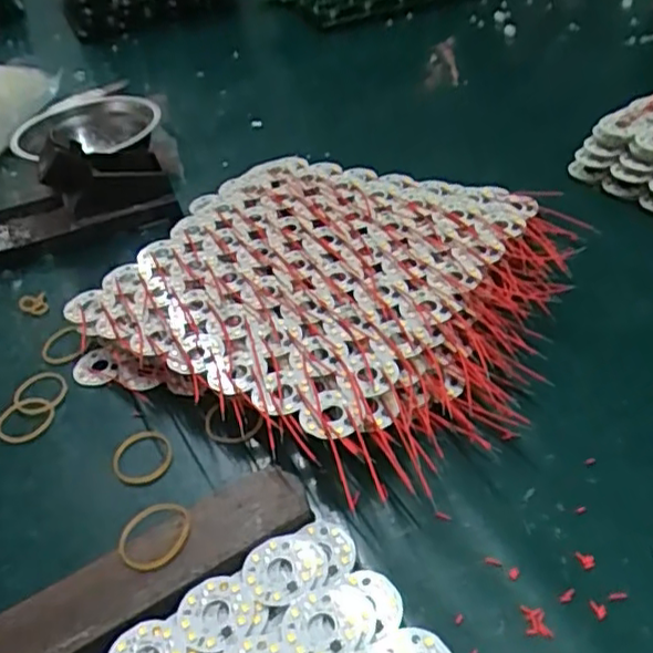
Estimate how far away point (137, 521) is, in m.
0.302
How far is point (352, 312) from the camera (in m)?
0.421
